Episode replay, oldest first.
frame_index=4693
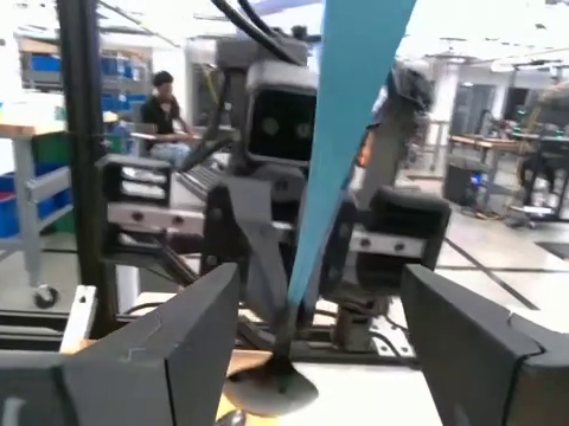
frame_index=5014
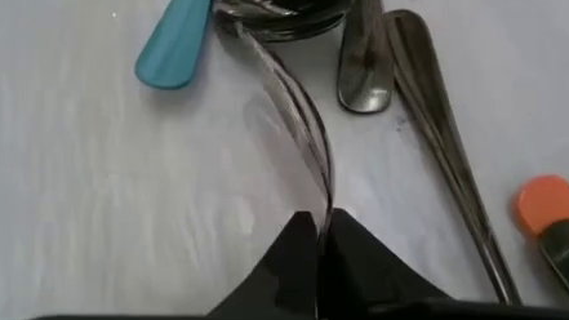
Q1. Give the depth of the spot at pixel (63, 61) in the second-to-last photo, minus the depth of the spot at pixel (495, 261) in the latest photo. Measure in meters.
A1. 0.32 metres

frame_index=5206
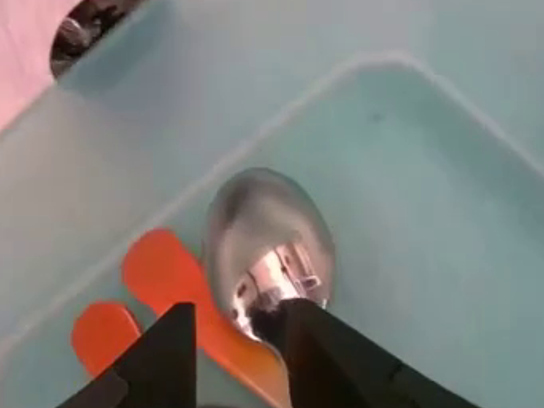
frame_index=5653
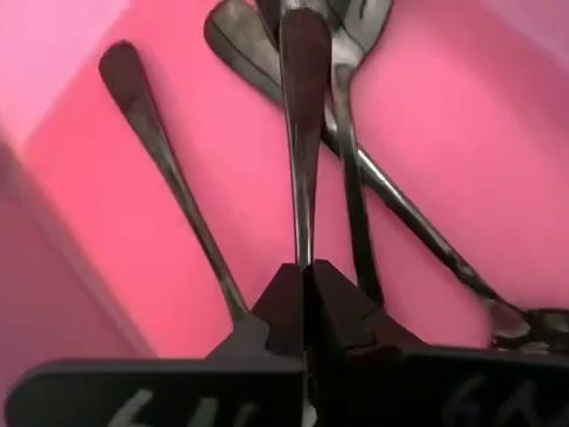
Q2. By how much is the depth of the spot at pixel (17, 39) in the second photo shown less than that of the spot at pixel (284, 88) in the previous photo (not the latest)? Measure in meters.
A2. 0.05 metres

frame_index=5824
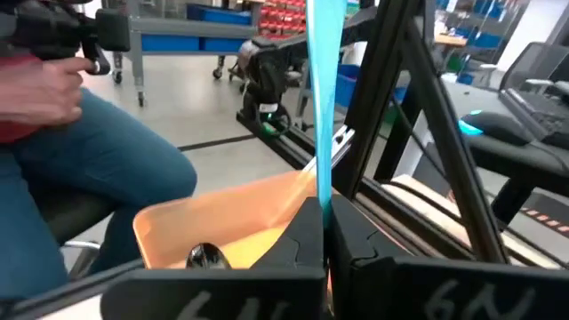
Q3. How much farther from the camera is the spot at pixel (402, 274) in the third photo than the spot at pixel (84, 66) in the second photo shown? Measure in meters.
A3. 0.03 metres

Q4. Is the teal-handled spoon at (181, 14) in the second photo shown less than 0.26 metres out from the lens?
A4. yes

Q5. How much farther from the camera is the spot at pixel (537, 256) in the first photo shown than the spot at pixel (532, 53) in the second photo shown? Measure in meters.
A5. 3.18 metres

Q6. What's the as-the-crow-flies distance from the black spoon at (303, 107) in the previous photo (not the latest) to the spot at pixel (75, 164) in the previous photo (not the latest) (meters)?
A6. ~0.10 metres

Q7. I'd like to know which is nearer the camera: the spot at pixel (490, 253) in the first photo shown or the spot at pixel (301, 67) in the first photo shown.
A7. the spot at pixel (301, 67) in the first photo shown

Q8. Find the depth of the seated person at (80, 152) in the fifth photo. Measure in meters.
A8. ~0.38 metres

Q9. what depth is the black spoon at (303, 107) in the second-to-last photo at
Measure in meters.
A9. ~0.12 metres

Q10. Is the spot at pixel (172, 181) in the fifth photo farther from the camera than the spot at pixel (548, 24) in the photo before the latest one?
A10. yes

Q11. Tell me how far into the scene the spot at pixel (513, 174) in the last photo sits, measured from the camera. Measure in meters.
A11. ~0.52 metres

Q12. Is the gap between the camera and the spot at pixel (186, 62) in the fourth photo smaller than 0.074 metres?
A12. no

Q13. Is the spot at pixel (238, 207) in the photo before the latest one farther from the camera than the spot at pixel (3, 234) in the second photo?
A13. yes

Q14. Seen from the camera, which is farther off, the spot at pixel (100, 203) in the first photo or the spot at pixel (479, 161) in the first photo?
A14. the spot at pixel (479, 161) in the first photo

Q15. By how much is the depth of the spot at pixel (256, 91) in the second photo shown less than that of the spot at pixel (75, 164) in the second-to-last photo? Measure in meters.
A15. 0.04 metres

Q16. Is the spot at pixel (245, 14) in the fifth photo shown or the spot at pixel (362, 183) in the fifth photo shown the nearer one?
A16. the spot at pixel (362, 183) in the fifth photo shown

